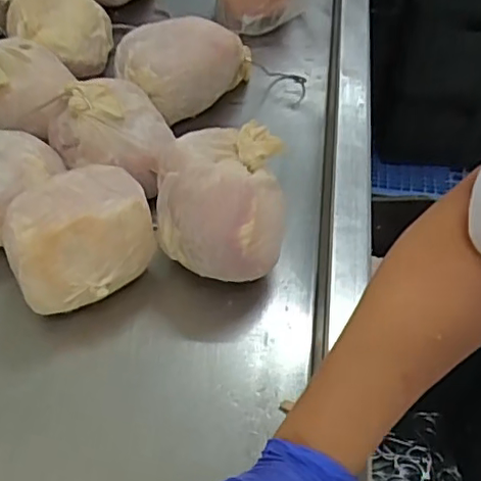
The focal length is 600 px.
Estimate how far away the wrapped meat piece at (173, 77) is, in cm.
70.2
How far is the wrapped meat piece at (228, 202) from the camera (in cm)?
54.9
